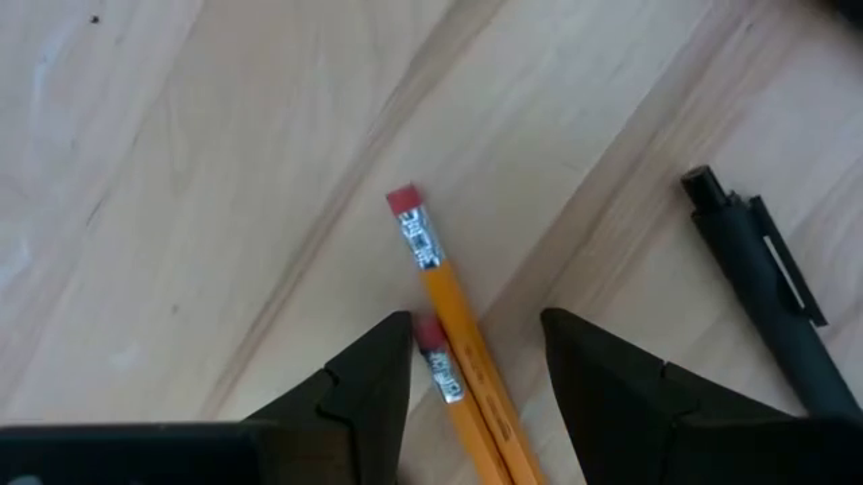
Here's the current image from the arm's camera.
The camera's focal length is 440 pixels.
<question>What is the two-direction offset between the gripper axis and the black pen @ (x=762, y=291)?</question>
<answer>It needs 6.3 cm to the right and 1.3 cm up.</answer>
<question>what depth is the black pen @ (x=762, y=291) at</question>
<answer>Estimated at 9.6 cm.</answer>
